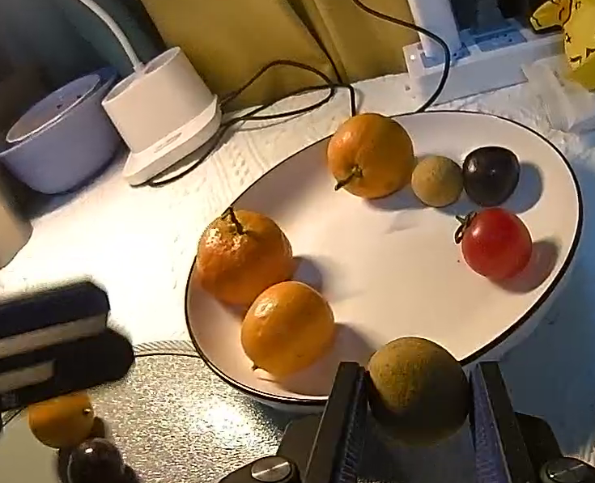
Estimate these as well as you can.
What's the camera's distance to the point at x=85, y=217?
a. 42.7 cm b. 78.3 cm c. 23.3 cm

a

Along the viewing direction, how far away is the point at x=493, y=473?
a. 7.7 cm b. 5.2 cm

a

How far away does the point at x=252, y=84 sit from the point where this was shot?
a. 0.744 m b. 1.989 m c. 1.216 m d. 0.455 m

d

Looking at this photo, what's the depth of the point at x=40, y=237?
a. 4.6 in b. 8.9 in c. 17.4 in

c

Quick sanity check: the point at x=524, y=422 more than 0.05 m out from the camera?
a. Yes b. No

a

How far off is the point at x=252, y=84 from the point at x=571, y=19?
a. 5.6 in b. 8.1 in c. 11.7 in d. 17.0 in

c

